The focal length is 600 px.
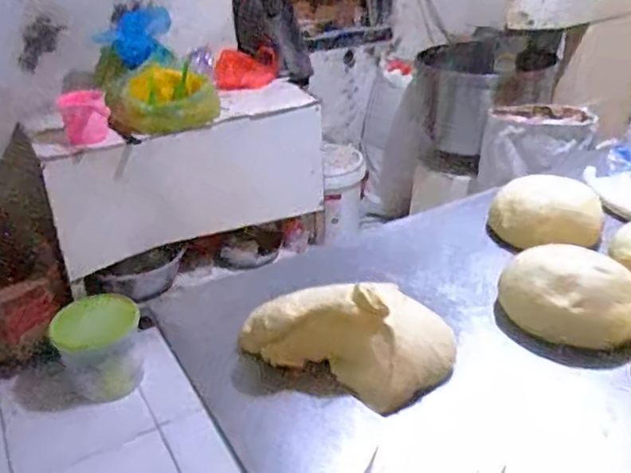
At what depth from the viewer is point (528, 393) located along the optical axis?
66.7cm

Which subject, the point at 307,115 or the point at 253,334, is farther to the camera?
the point at 307,115

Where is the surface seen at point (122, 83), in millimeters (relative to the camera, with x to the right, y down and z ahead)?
(-583, -463, 1774)

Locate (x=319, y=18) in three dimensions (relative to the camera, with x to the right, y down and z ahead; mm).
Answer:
(16, -829, 2281)

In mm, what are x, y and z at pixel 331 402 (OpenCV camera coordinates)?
(16, 176, 637)

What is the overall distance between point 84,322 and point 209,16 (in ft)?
3.667

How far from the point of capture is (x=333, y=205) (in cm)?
225.6

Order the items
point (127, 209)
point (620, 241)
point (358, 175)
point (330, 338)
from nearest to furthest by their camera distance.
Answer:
point (330, 338), point (620, 241), point (127, 209), point (358, 175)

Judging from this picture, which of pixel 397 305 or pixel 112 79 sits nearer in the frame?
pixel 397 305

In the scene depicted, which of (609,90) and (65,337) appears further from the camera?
(609,90)

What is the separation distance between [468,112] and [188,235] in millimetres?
1038

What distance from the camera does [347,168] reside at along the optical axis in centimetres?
223.2

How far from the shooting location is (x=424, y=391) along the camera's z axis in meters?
0.654

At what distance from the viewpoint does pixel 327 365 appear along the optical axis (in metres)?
0.681

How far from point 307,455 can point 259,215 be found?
58.84 inches

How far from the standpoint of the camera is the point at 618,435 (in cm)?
61.4

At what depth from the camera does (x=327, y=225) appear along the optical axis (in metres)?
2.266

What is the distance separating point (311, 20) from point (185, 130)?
0.764 m

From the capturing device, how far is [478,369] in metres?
0.693

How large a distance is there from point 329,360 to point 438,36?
208.0 centimetres

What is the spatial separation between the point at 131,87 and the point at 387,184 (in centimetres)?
114.6

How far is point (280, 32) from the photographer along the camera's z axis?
2198 millimetres

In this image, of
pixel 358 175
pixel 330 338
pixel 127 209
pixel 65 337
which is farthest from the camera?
pixel 358 175
